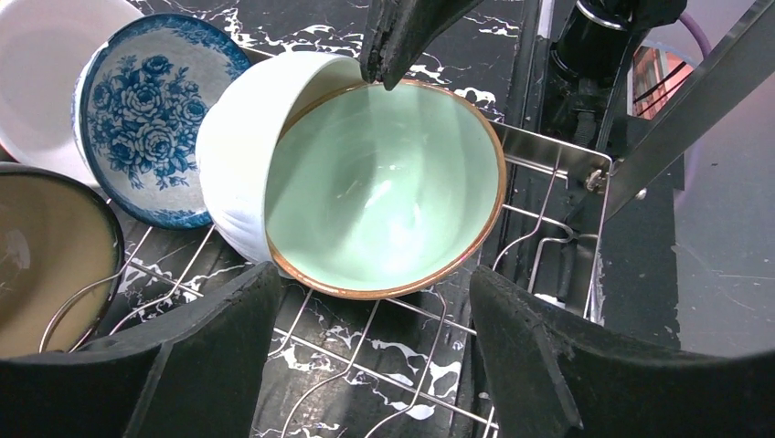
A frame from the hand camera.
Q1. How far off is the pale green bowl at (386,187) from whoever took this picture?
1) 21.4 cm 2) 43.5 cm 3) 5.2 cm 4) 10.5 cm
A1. 1) 21.4 cm

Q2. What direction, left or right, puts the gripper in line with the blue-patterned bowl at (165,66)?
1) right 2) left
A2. 2) left

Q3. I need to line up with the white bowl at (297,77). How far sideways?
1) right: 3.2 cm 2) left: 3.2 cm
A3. 2) left: 3.2 cm

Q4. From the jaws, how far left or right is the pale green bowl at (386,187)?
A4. Right: 0.5 cm.

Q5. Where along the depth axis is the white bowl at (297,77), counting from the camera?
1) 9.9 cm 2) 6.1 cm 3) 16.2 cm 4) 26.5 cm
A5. 3) 16.2 cm

